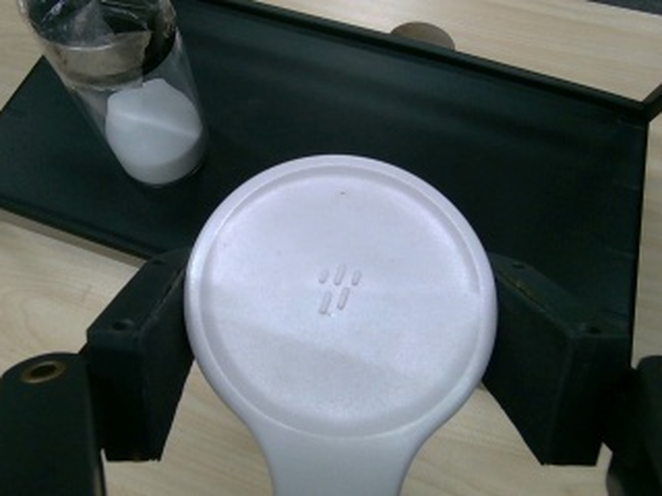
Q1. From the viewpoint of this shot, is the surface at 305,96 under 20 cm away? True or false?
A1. False

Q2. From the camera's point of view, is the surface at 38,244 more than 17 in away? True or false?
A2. False

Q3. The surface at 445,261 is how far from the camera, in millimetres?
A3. The distance from the camera to the surface at 445,261 is 81 mm.

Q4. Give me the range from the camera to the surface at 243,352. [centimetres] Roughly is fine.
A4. The surface at 243,352 has a depth from the camera of 7 cm.

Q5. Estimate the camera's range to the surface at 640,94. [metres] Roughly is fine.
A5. The surface at 640,94 lies at roughly 0.33 m from the camera.

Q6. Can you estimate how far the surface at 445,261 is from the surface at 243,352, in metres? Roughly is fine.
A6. The distance separating the surface at 243,352 and the surface at 445,261 is roughly 0.04 m.

